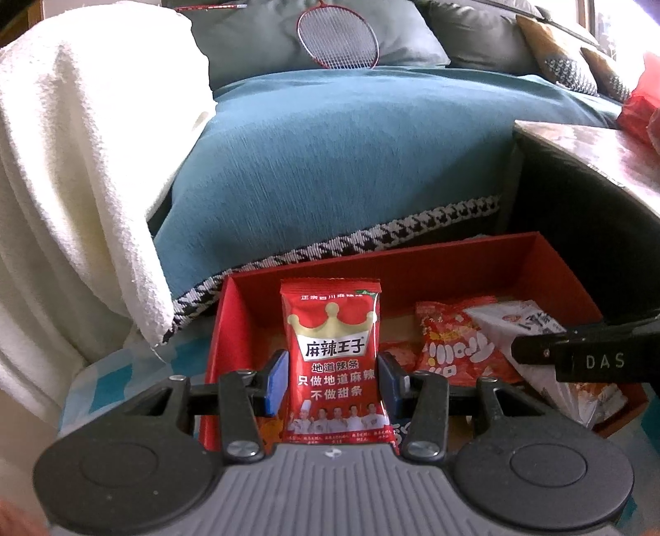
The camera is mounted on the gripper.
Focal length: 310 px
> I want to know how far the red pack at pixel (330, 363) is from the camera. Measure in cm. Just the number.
14.7
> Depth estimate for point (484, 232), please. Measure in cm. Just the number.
32.6
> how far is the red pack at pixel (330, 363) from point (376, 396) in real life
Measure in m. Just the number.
0.028
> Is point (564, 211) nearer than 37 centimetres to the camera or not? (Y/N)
Y
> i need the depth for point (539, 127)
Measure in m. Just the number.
0.243
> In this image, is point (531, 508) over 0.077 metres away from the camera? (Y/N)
N
